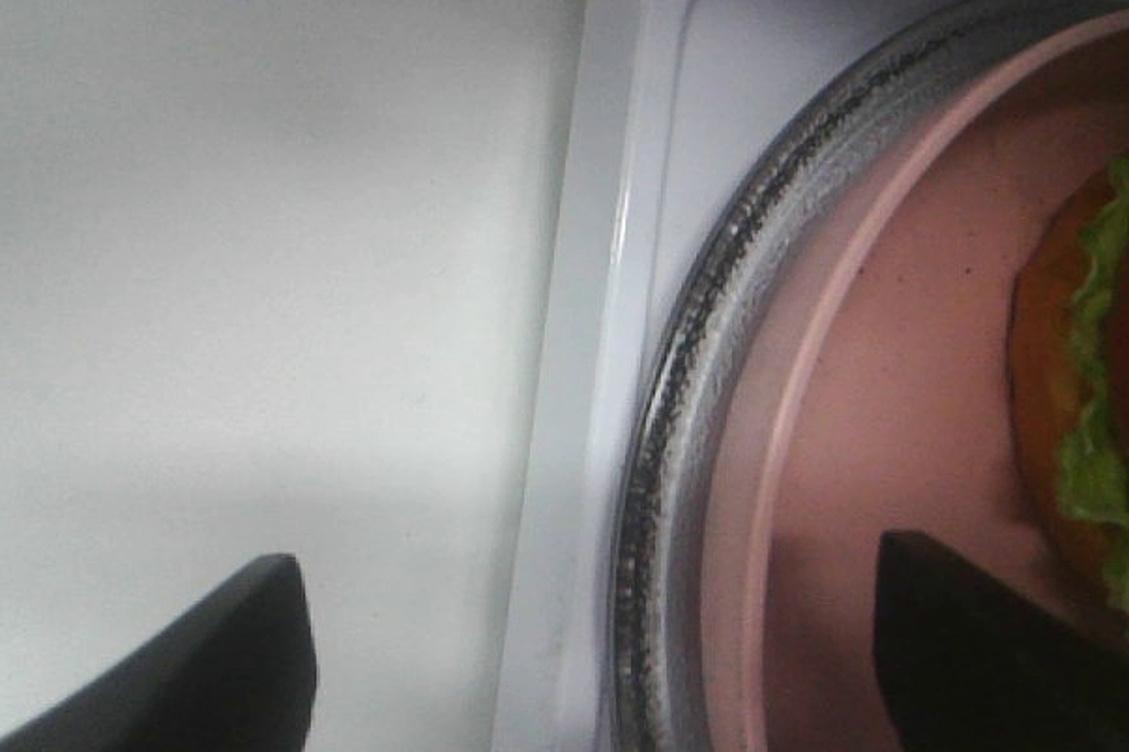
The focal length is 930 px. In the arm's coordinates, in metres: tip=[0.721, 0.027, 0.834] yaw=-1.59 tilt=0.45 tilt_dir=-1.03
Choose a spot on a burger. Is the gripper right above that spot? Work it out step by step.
Burger: pixel (1094, 328)
Going straight down, the gripper lands at: (429, 489)
Error right in the image ≈ 0.103 m
Error up in the image ≈ 0.039 m
Image right, in the arm's axes = (cos(yaw), sin(yaw)) = (cos(-1.59), sin(-1.59)) = (-0.019, -1.000)
Image up, in the arm's axes = (-sin(yaw), cos(yaw)) = (1.000, -0.019)
Move = error right × image right + error up × image up = 0.103 × (-0.019, -1.000) + 0.039 × (1.000, -0.019) = (0.037, -0.104) m
Target = tip + move = (0.721, 0.027) + (0.037, -0.104) = (0.758, -0.077) m
Distance to move = √(0.037² + (-0.104)²) = 0.110 m
Lined up (within 0.02 m)? 0.110 ≥ 0.02, so no
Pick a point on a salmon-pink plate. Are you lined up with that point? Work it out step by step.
Salmon-pink plate: pixel (869, 408)
Going straight down, the gripper lands at: (429, 489)
Error right in the image ≈ 0.072 m
Error up in the image ≈ 0.022 m
Image right, in the arm's axes = (cos(yaw), sin(yaw)) = (cos(-1.59), sin(-1.59)) = (-0.019, -1.000)
Image up, in the arm's axes = (-sin(yaw), cos(yaw)) = (1.000, -0.019)
Move = error right × image right + error up × image up = 0.072 × (-0.019, -1.000) + 0.022 × (1.000, -0.019) = (0.021, -0.072) m
Target = tip + move = (0.721, 0.027) + (0.021, -0.072) = (0.742, -0.045) m
Distance to move = √(0.021² + (-0.072)²) = 0.075 m
Lined up (within 0.02 m)? 0.075 ≥ 0.02, so no
